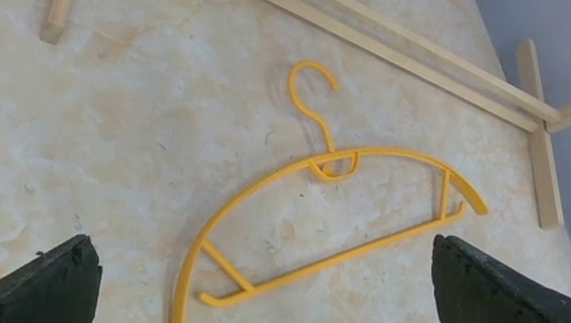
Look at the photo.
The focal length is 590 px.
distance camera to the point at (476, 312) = 0.12 meters.
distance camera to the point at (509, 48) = 0.84 meters.
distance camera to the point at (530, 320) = 0.09 meters.
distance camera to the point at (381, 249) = 0.55 meters.
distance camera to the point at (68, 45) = 0.43 meters.
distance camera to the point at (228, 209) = 0.44 meters.
